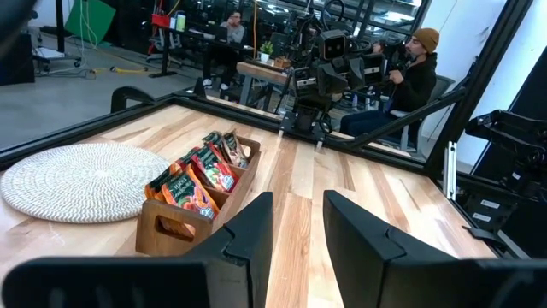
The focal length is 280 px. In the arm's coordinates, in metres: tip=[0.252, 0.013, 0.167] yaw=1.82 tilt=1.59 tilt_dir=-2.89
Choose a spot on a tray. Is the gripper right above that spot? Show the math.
Tray: pixel (173, 228)
Spot straight below the gripper: below the picture
Gap right in the picture ≈ -0.082 m
Gap up in the picture ≈ 0.141 m
Picture right, in the arm's axes = (cos(yaw), sin(yaw)) = (cos(1.82), sin(1.82)) = (-0.247, 0.969)
Picture up, in the arm's axes = (-sin(yaw), cos(yaw)) = (-0.969, -0.247)
Move = gap right × picture right + gap up × picture up = -0.082 × (-0.247, 0.969) + 0.141 × (-0.969, -0.247) = (-0.116, -0.114) m
Goal = tip + move = (0.252, 0.013) + (-0.116, -0.114) = (0.136, -0.101) m
Distance to move = √((-0.116)² + (-0.114)²) = 0.163 m
Lined up (within 0.02 m)? 0.163 ≥ 0.02, so no
